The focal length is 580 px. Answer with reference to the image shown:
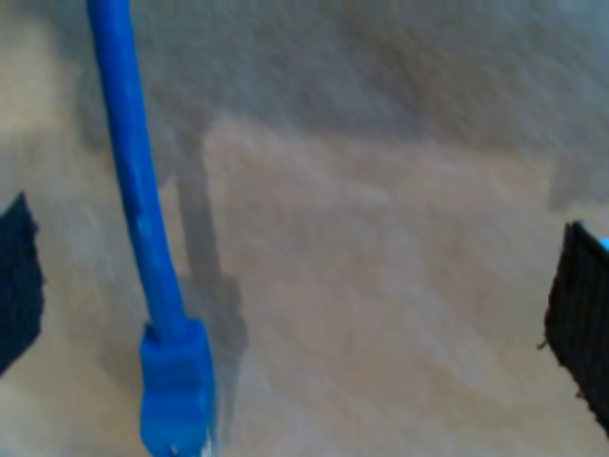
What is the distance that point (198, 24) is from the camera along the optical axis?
0.10 m

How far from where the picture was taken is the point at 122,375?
0.434ft

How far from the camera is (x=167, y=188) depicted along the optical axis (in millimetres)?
115

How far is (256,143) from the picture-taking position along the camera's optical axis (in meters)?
0.11

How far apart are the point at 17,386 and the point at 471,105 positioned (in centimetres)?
11.6

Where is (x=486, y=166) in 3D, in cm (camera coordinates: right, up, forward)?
(3.2, 1.1, 10.8)

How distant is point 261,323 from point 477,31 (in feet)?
0.24

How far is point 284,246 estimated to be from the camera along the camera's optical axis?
0.12 m

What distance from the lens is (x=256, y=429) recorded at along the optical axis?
0.14 meters

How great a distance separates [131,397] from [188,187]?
5.5cm

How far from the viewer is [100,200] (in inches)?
4.59

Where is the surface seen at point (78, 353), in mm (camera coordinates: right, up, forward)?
(-52, -28, 129)

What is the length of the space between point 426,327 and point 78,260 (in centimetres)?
7.5

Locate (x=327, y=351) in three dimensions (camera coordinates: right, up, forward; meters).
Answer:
(0.004, -0.028, 0.129)

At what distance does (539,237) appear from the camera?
0.371 feet

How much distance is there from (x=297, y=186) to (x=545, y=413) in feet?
0.25

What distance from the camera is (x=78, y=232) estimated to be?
0.12 meters
